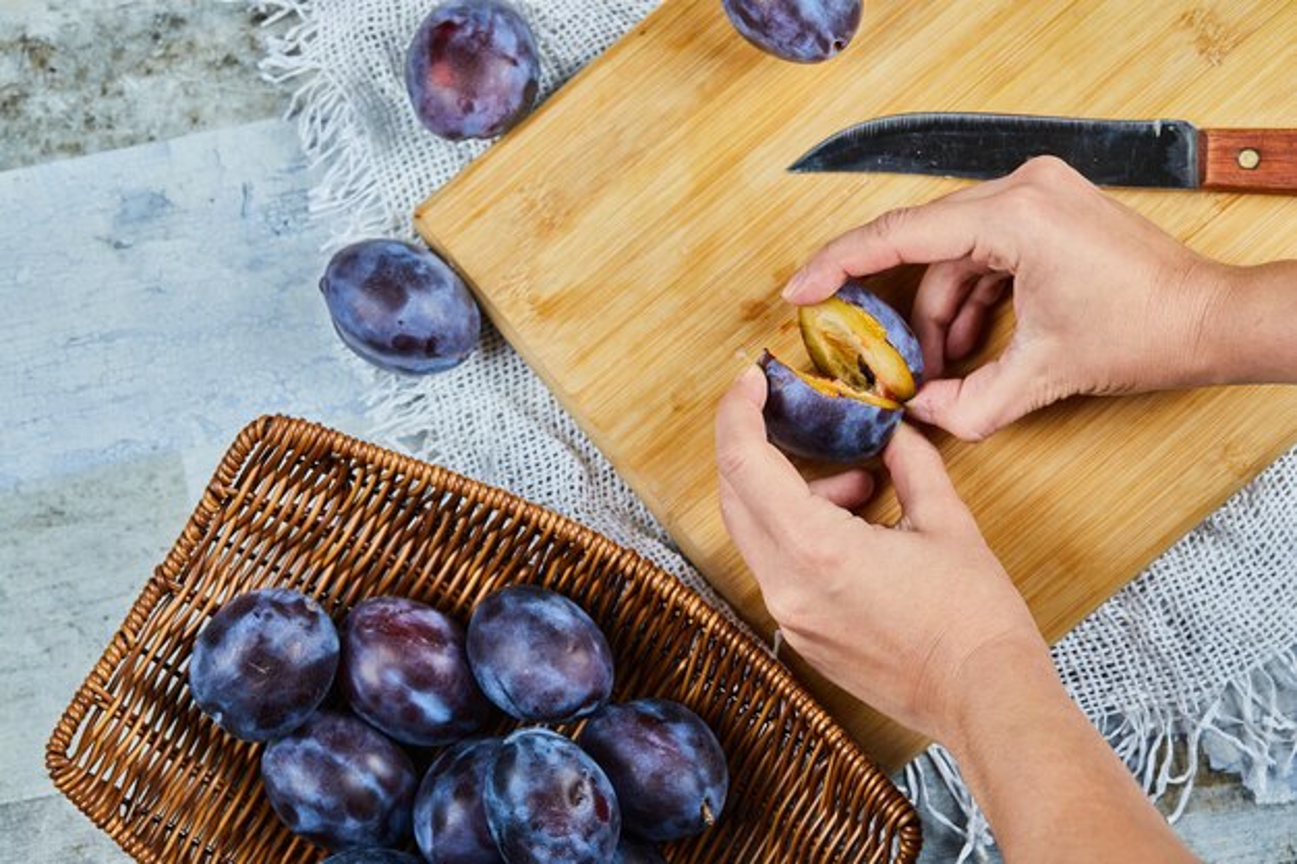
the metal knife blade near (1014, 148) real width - 1.9 cm.
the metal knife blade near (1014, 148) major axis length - 13.1 cm.
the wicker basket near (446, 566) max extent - 25.3 cm.
